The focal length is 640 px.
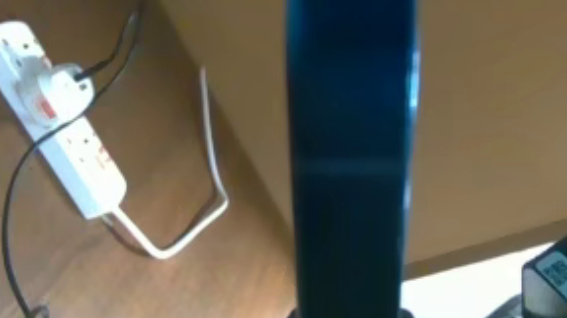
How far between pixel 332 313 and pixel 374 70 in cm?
2.3

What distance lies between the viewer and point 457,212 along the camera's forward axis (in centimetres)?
100.7

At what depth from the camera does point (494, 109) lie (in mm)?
925

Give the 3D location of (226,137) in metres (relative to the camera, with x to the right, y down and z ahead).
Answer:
(-0.087, -0.035, 1.032)

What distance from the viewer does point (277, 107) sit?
1028 millimetres

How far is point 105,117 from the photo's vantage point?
0.769 meters

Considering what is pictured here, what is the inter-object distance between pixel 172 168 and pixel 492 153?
470mm

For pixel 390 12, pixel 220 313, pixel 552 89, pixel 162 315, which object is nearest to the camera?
pixel 390 12

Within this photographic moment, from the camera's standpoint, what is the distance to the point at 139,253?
28.96 inches

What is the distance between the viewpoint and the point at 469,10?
0.878m

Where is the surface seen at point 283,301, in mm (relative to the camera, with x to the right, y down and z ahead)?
(4, 217, 1009)

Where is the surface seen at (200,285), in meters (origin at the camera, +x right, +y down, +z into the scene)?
(-0.098, 0.154, 0.821)

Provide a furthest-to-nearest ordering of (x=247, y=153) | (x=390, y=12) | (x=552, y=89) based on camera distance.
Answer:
(x=247, y=153), (x=552, y=89), (x=390, y=12)

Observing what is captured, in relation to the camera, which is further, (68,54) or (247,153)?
(247,153)

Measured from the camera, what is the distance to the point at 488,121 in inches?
36.76

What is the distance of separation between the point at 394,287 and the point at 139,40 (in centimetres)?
88.5

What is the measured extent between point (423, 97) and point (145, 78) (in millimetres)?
399

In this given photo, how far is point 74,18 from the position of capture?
782 millimetres

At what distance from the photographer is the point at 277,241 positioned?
107.1 cm

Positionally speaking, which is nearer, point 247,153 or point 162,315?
point 162,315

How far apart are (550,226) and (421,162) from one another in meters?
0.224

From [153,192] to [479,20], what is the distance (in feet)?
1.636

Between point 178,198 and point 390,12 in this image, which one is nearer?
point 390,12
